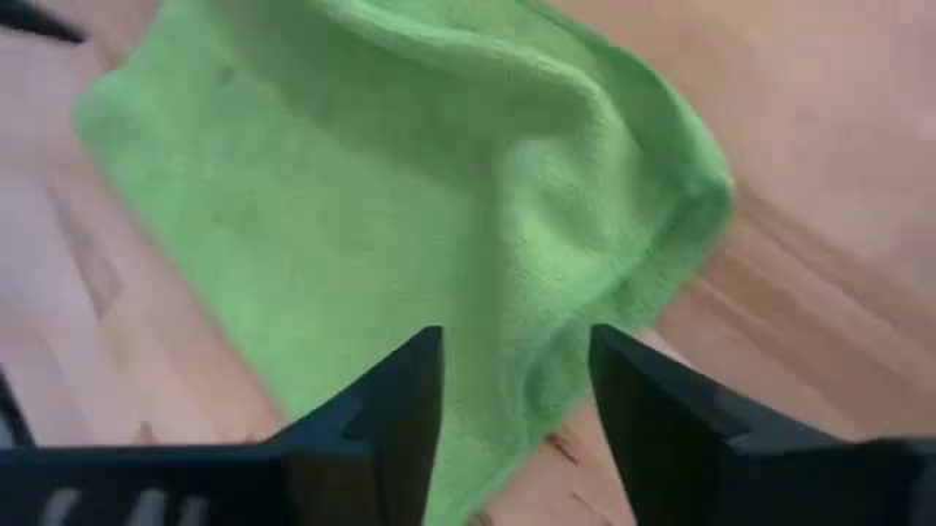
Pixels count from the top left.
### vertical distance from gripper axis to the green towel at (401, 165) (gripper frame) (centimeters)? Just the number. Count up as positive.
+2.6

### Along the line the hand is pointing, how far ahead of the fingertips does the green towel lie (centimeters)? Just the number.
9.9

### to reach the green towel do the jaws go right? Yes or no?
no

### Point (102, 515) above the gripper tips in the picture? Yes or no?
no

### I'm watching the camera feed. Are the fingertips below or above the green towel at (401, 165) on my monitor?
below

